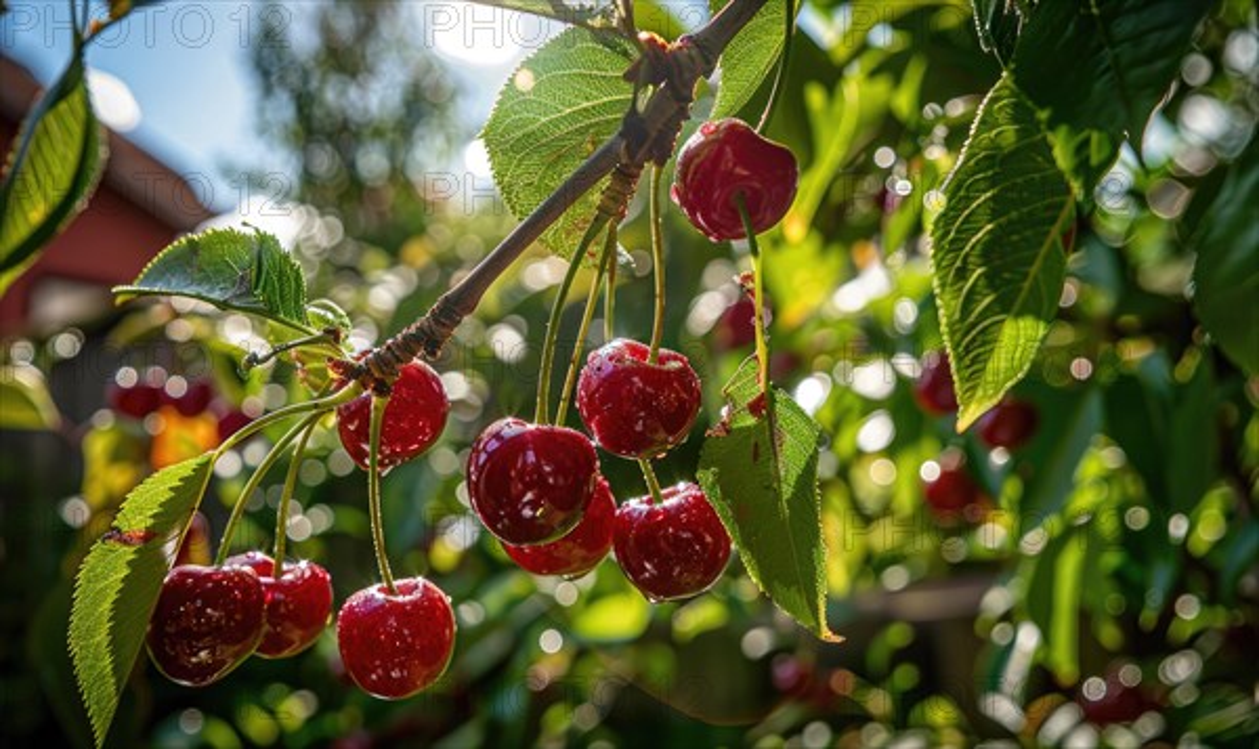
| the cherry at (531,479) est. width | 0.9 inches. |
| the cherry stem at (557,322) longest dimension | 1.4 inches. |
